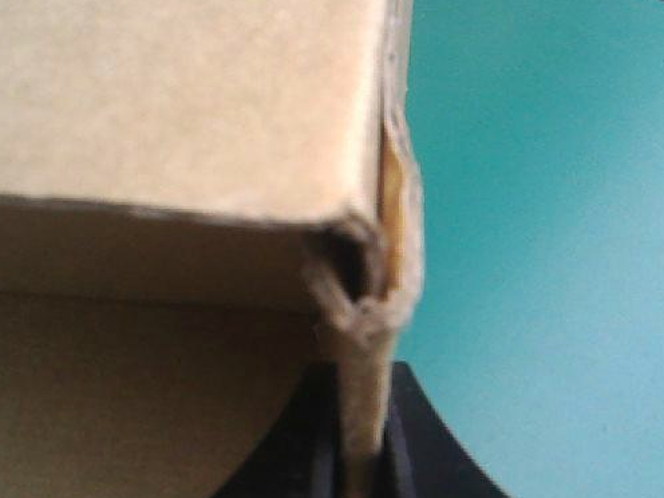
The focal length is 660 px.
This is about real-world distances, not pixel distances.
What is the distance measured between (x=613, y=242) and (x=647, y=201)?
1.12 inches

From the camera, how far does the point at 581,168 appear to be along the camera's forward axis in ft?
0.97

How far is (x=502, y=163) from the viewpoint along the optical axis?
29.8cm

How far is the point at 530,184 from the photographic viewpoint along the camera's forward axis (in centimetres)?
29.1

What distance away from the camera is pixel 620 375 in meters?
0.24

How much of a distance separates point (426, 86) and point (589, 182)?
0.09 meters

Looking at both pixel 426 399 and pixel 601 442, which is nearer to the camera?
pixel 426 399

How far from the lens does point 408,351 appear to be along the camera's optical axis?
0.25 meters

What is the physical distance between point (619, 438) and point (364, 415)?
17.8 centimetres

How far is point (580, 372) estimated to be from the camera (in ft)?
0.80

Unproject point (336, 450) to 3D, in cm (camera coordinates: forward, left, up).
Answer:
(9.1, -0.1, -2.8)

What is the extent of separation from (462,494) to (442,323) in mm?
181

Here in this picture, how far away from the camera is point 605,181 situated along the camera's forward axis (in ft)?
0.95

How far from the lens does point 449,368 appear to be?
247mm

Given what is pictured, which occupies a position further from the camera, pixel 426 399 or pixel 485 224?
pixel 485 224

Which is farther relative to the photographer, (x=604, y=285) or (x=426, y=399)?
(x=604, y=285)

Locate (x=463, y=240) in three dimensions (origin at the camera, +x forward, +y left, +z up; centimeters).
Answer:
(27.7, -5.6, 0.4)
